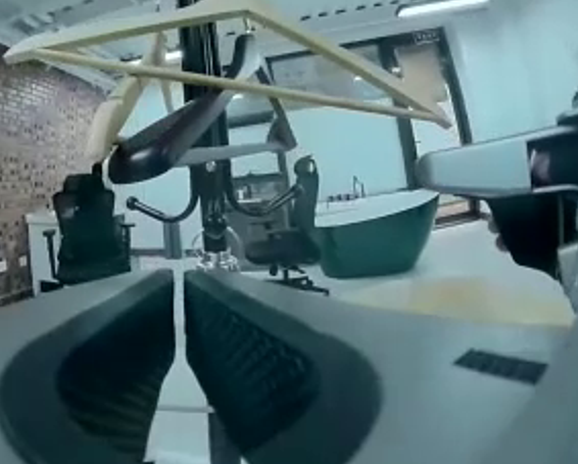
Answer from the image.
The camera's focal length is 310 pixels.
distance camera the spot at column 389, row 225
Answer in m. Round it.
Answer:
5.81
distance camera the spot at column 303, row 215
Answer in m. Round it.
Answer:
5.33
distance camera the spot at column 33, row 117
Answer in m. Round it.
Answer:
4.61
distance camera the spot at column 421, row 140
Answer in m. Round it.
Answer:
8.95
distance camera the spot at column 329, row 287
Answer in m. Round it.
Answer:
5.95
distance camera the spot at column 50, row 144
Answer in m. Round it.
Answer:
5.23
